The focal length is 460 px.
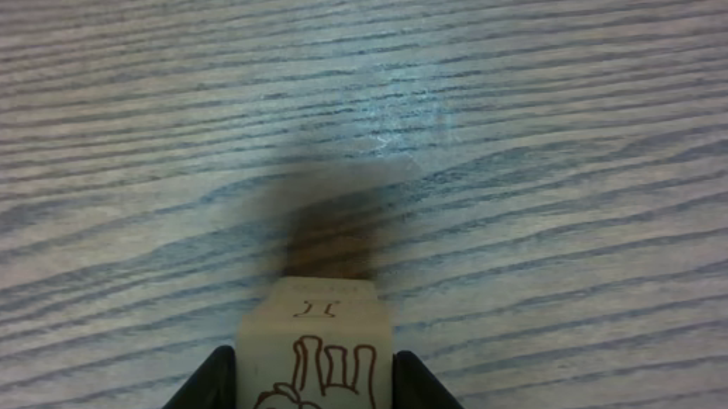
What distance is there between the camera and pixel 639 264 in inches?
5.96

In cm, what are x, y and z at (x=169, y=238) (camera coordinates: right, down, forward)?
(-6.3, 1.1, 14.4)

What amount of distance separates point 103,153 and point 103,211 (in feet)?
0.062

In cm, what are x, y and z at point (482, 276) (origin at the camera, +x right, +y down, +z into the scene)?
(3.7, 2.3, 14.9)

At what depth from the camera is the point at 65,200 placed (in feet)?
0.466

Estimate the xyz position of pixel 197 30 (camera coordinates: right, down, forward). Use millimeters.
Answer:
(-53, -56, 143)

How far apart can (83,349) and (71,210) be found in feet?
0.152

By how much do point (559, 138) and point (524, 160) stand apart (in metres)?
0.013

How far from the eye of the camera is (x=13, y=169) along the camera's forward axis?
5.55 inches

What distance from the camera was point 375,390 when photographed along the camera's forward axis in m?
0.084

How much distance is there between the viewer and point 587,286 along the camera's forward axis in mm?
151

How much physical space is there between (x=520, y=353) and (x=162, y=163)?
0.429 ft

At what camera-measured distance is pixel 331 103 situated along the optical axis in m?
0.146

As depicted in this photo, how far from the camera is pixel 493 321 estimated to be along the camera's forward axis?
0.150 meters

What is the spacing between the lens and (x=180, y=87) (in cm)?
14.3

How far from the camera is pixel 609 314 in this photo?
151 mm

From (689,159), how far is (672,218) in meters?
0.019
